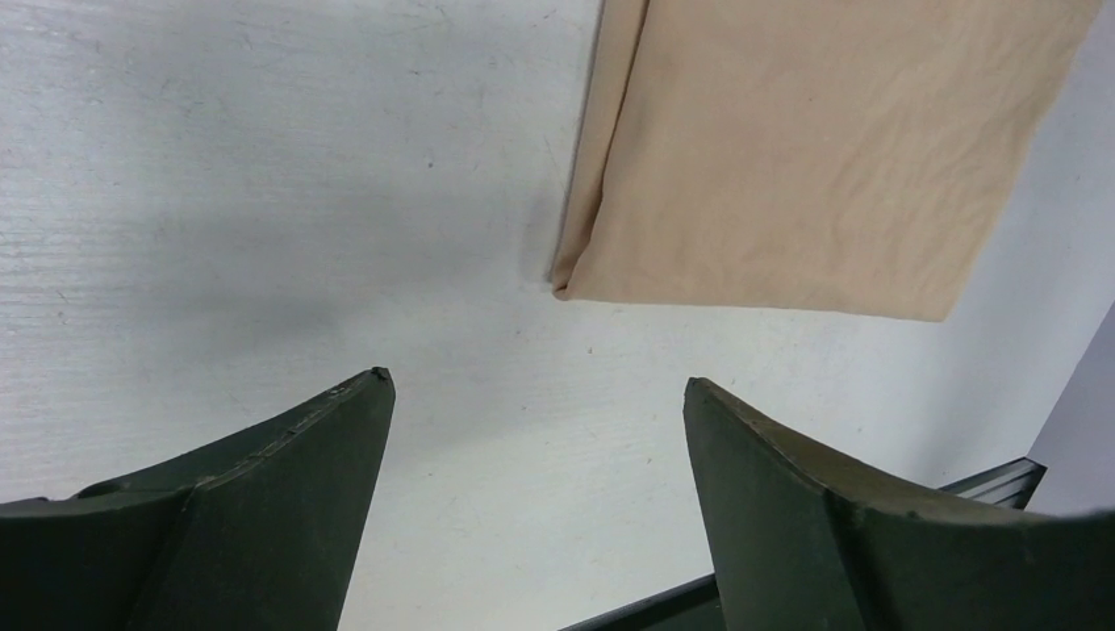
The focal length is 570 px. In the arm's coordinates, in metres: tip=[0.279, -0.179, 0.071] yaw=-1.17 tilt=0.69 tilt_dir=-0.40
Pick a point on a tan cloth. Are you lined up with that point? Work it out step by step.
Tan cloth: pixel (802, 145)
Going straight down, the gripper lands at: (449, 306)
Offset right in the image: about 0.167 m
Offset up in the image: about 0.044 m
Image right, in the arm's axes = (cos(yaw), sin(yaw)) = (cos(-1.17), sin(-1.17)) = (0.390, -0.921)
Image up, in the arm's axes = (-sin(yaw), cos(yaw)) = (0.921, 0.390)
Move = offset right * image right + offset up * image up = 0.167 * (0.390, -0.921) + 0.044 * (0.921, 0.390) = (0.106, -0.137) m
Target = tip + move = (0.279, -0.179) + (0.106, -0.137) = (0.385, -0.316) m
Length of the move = sqrt(0.106^2 + (-0.137)^2) = 0.173 m
Lined up (within 0.02 m)? 0.173 >= 0.02, so no
